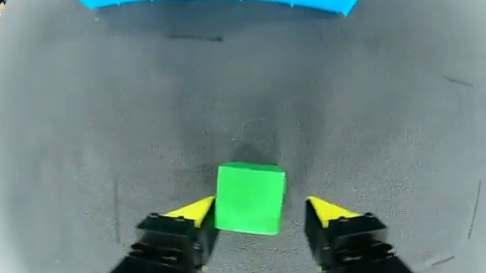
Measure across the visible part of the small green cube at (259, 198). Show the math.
True size ≈ 2.8 cm
Edge pixels: (216, 195), (283, 201)
Apparent size = √((283 - 216)² + (201 - 195)²) = 67 px
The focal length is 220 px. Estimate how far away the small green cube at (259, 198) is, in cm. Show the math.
Distance from the camera = focal length × true size / apparent size = 220 × 2.8 / 67 = 9.2 cm
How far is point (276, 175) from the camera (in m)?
0.089
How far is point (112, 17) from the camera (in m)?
0.122
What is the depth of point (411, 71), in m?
0.126
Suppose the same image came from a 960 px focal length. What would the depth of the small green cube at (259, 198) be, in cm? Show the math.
Distance from the camera = focal length × true size / apparent size = 960 × 2.8 / 67 = 40.1 cm
